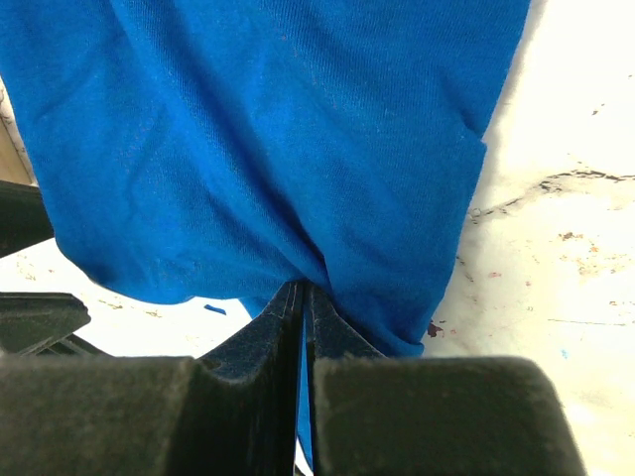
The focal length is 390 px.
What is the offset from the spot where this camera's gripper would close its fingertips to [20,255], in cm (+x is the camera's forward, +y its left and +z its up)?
(16.1, 23.7, 0.8)

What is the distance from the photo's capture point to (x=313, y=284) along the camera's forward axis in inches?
5.32

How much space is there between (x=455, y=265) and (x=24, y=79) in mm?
157

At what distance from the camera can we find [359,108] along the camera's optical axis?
0.098 meters

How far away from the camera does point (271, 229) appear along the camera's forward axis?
0.127 m

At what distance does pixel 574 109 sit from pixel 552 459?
0.080 metres

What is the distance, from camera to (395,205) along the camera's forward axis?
0.107 m

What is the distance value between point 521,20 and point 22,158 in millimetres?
263

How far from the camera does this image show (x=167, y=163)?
0.135m

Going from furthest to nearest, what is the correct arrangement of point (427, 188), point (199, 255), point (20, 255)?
point (20, 255) → point (199, 255) → point (427, 188)

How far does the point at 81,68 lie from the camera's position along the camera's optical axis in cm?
12.9

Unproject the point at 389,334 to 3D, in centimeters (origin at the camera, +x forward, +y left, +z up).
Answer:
(12.6, -2.2, -3.0)

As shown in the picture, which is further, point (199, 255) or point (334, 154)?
point (199, 255)

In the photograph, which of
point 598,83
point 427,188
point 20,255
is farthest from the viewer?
point 20,255

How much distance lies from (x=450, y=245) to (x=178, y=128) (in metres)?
0.095

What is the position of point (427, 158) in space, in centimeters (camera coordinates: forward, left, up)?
(9.8, -2.7, 2.1)

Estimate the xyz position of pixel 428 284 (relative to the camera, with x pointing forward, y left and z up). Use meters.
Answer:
(0.116, -0.032, -0.013)

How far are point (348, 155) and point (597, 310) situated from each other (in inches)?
3.05

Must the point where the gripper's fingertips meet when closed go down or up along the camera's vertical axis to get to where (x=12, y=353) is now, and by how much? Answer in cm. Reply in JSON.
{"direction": "down", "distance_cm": 2.2}

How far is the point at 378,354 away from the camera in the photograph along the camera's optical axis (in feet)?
0.259

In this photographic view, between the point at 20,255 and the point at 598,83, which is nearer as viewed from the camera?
the point at 598,83

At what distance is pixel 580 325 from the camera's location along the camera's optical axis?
10.5 cm

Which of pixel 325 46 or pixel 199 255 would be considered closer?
pixel 325 46

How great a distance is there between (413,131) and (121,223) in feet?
0.378

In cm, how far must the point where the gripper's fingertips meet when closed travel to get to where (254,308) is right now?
2.4

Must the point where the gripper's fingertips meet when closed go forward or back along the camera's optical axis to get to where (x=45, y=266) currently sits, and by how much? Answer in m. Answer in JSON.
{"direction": "forward", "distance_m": 0.144}

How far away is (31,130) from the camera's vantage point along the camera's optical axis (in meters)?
0.139
